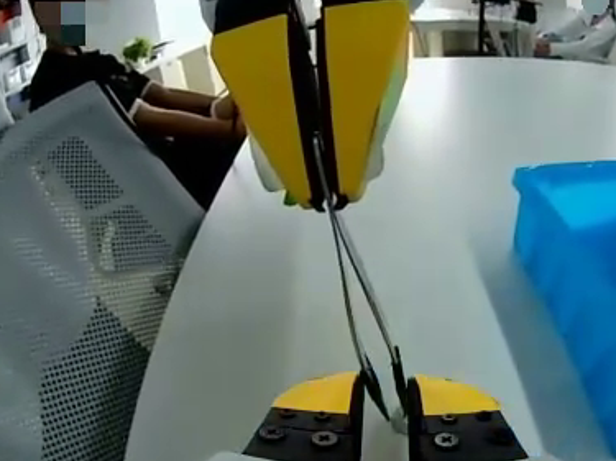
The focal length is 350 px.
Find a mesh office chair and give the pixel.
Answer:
(43,296)

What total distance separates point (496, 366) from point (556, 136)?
30.0 cm

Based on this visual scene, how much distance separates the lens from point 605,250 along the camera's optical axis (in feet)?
0.541

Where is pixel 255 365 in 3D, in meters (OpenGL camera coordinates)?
(-0.030, -0.069, -0.171)

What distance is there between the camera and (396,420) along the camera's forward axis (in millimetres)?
131

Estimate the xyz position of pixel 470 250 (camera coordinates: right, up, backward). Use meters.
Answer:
(0.102, -0.013, -0.202)

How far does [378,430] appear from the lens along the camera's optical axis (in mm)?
130

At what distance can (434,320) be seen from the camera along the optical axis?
0.552ft

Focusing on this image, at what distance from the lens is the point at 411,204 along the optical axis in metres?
0.254

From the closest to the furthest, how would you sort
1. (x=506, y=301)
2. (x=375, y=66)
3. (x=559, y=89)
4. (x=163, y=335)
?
1. (x=375, y=66)
2. (x=506, y=301)
3. (x=163, y=335)
4. (x=559, y=89)

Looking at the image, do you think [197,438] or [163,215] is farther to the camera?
[163,215]

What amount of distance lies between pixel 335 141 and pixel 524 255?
163 mm

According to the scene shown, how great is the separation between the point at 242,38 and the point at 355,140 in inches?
1.59

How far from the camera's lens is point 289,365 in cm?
16.7

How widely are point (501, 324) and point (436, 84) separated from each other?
0.473 meters

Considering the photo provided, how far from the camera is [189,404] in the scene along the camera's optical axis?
0.517 ft

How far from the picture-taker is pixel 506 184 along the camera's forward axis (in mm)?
250

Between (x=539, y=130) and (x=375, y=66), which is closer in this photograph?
(x=375, y=66)
